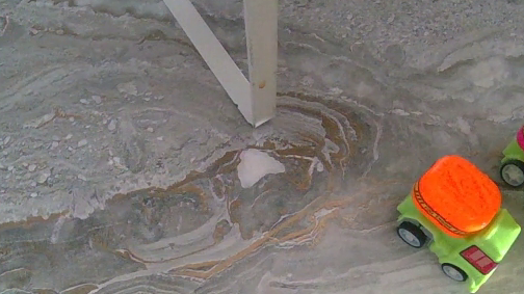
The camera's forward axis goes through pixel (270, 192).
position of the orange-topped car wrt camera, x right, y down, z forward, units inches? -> 2.7, 0.3, 5.9
